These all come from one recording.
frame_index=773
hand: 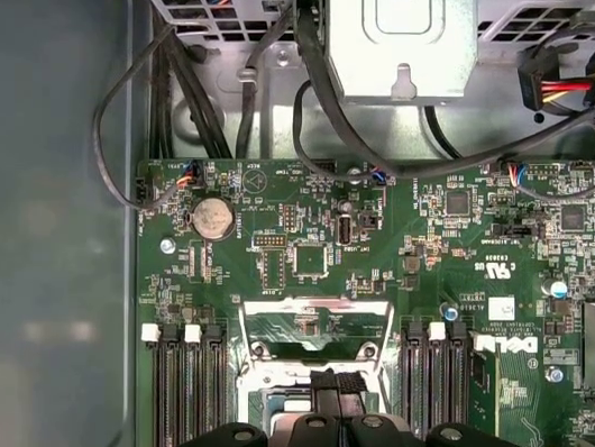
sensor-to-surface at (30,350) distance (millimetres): 147
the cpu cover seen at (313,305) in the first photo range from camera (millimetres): 224
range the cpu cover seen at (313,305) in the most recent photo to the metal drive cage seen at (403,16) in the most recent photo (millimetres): 139
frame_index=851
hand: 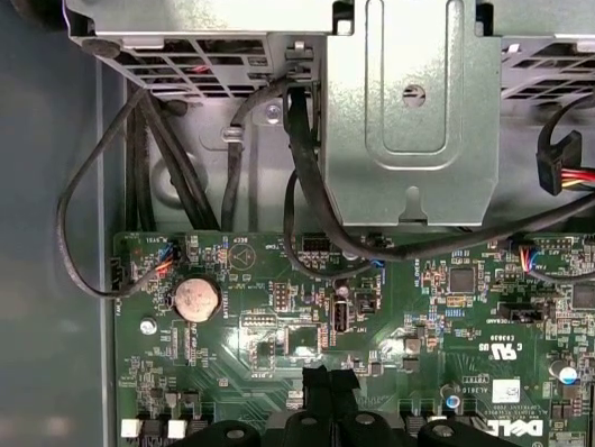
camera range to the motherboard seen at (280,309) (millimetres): 208
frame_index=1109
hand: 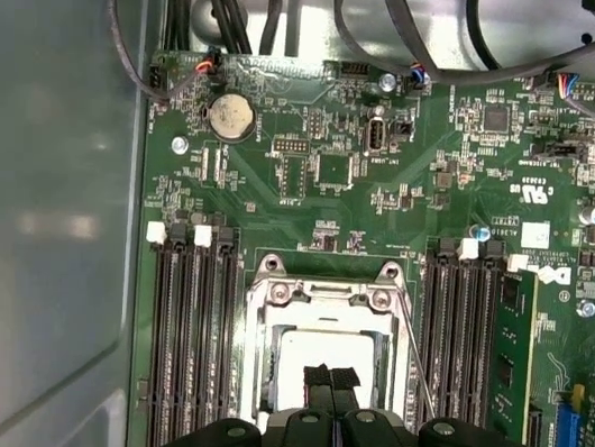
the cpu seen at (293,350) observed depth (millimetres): 200
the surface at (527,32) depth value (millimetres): 216
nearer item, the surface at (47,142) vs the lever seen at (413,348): surface at (47,142)
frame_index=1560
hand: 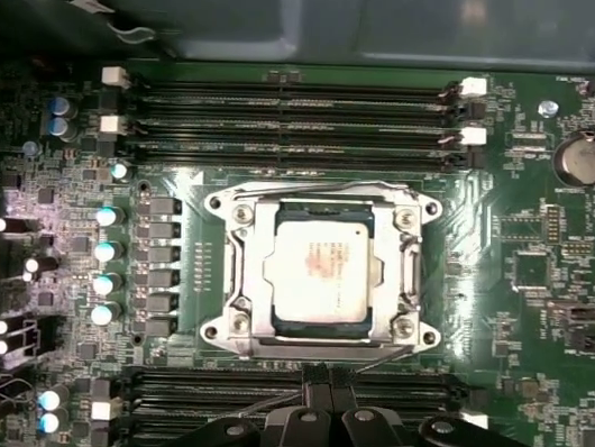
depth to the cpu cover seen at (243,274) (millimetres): 188
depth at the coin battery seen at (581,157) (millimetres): 189
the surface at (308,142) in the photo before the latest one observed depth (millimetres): 206
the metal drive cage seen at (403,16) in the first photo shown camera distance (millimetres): 141
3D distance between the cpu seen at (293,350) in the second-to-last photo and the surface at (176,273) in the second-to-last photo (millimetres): 64
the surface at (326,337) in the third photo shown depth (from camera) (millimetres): 200
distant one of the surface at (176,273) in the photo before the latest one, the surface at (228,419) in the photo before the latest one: surface at (176,273) in the photo before the latest one
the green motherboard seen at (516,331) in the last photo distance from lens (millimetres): 194
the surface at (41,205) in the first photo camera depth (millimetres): 152
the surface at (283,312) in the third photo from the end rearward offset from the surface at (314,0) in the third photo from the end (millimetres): 87
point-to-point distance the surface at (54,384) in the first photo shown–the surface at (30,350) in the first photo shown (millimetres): 22
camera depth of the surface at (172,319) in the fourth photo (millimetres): 190
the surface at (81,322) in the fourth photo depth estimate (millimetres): 194
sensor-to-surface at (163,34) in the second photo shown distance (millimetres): 124
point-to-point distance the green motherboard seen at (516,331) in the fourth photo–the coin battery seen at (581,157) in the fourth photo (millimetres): 81
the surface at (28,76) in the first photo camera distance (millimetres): 144
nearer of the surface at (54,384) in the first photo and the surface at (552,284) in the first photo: surface at (54,384) in the first photo
